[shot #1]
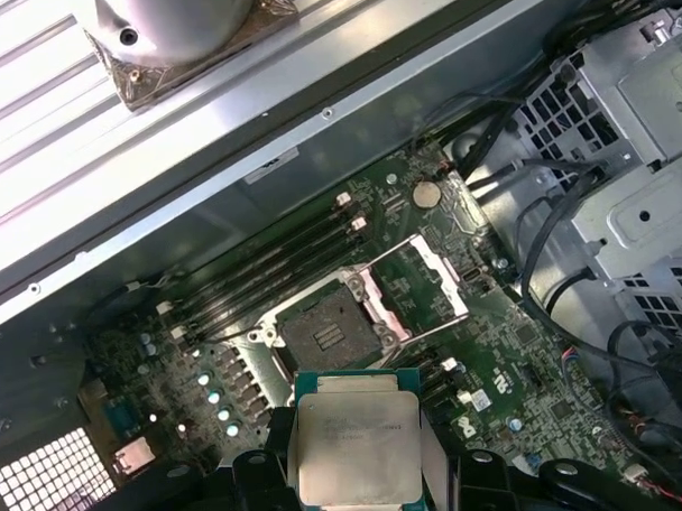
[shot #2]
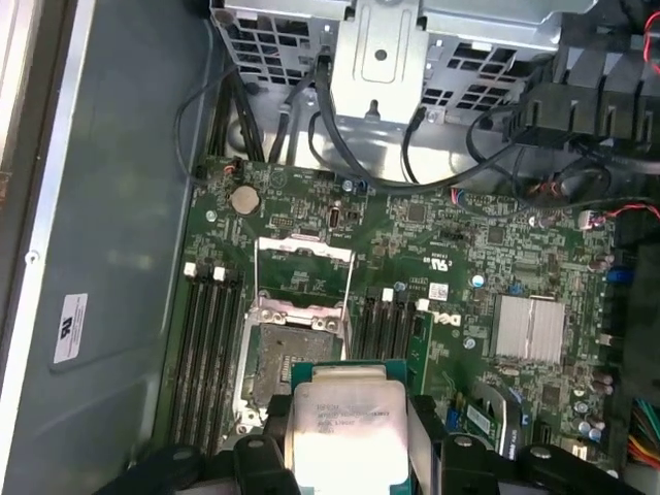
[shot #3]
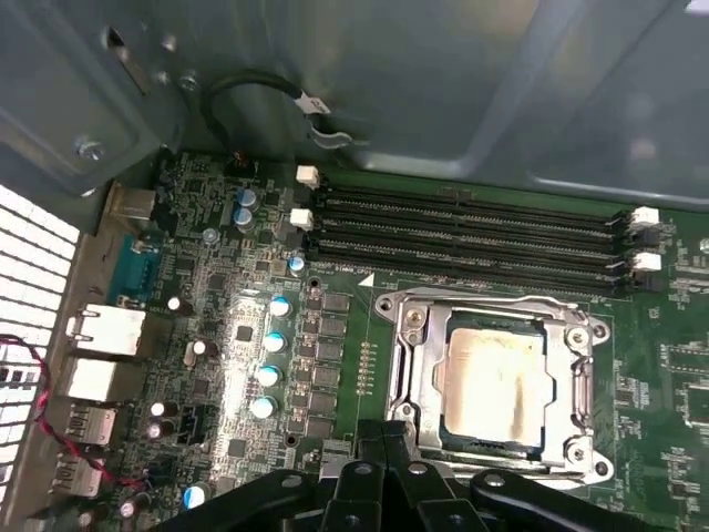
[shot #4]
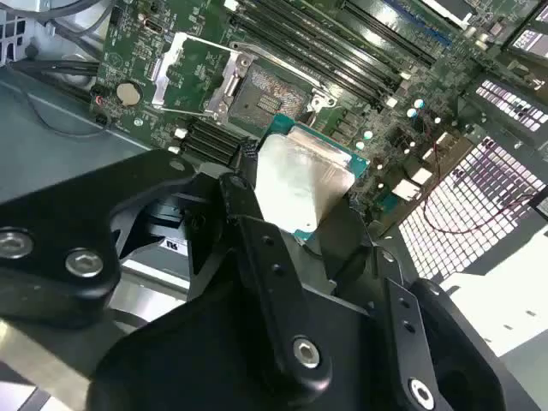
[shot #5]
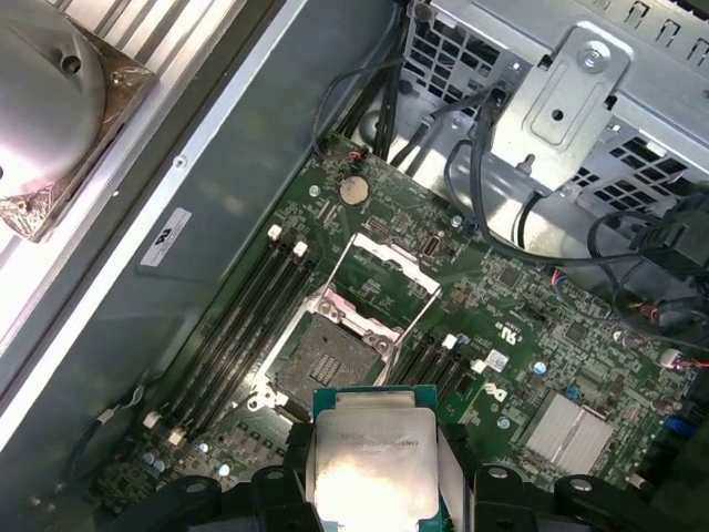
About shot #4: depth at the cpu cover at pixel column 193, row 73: 29.0 centimeters.
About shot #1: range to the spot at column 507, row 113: 33.4 centimeters.
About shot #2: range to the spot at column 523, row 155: 29.3 centimeters.
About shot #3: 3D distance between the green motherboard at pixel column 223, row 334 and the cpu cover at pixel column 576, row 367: 15.0 centimeters.
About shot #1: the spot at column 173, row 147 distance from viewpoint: 35.7 centimeters.
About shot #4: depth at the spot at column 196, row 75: 29.1 centimeters.
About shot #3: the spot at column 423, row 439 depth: 17.4 centimeters.
